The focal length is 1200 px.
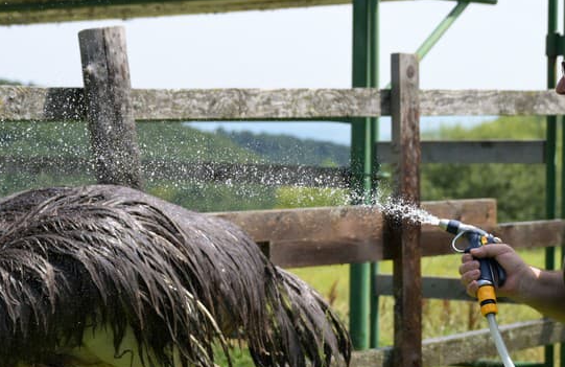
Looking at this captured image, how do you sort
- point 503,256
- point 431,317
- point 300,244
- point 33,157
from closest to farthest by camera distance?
point 503,256 < point 300,244 < point 33,157 < point 431,317

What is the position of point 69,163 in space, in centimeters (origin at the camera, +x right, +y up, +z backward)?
(-97, 9, -547)

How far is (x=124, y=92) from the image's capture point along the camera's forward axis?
3929mm

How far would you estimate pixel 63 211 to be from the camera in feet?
11.2

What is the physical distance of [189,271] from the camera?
3.44 meters

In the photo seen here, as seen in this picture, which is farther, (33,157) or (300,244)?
(33,157)

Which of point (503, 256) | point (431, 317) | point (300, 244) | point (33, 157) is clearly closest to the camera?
point (503, 256)

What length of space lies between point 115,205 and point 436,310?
664 cm

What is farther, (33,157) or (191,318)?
(33,157)

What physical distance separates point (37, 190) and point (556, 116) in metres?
3.45

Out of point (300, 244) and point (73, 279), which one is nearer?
point (73, 279)

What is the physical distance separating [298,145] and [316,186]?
0.70ft

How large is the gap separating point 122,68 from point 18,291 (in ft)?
3.29

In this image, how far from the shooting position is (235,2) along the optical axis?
23.7 feet

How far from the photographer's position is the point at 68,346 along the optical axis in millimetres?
3381

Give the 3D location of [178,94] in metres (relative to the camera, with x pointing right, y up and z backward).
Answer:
(-0.36, 0.31, -4.12)

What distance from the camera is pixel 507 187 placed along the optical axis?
21042 millimetres

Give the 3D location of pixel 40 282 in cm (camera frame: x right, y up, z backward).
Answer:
(-65, -27, -324)

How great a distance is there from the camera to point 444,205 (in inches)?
207

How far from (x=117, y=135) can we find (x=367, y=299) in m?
3.11

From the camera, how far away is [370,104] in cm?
487

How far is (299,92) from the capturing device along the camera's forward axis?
14.8 feet

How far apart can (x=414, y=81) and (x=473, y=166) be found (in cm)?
1630
